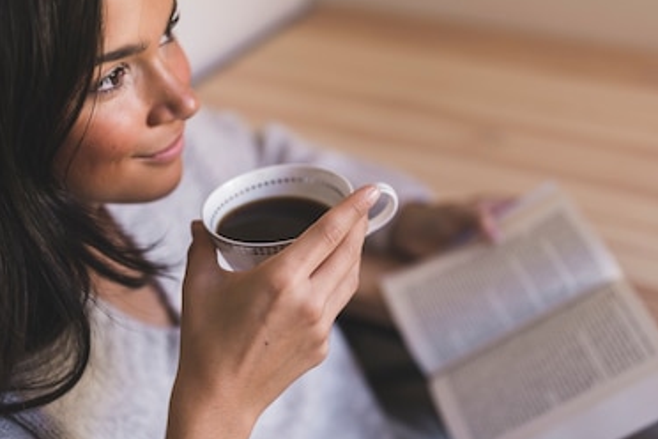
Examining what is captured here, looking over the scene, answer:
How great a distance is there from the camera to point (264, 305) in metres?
0.59

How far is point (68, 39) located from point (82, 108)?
5cm

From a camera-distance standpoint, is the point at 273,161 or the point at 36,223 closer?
the point at 36,223

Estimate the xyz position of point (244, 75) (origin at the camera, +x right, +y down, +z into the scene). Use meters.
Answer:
(-0.14, -0.24, 1.48)

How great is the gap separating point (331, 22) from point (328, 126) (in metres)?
0.38

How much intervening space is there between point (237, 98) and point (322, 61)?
7.3 inches

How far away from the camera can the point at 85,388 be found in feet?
2.41

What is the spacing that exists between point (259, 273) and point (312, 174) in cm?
11

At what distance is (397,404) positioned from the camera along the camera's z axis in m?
1.18

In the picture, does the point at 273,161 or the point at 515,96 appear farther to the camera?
the point at 515,96

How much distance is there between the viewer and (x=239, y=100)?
1.41 meters

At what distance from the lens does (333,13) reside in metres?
1.68

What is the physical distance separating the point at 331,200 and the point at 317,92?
0.79 metres

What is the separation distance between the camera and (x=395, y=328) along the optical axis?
1.07 m

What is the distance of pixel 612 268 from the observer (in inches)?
40.1

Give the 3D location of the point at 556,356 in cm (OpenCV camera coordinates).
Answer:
(24, 15, 98)

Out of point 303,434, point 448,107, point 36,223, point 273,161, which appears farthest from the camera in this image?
point 448,107

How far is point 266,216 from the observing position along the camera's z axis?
67cm

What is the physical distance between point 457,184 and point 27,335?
68cm

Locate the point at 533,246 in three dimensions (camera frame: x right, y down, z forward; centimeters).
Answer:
(24, 3, 107)

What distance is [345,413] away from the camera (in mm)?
1021

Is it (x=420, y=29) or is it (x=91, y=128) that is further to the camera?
(x=420, y=29)

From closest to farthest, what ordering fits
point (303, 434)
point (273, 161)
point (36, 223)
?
point (36, 223) → point (303, 434) → point (273, 161)
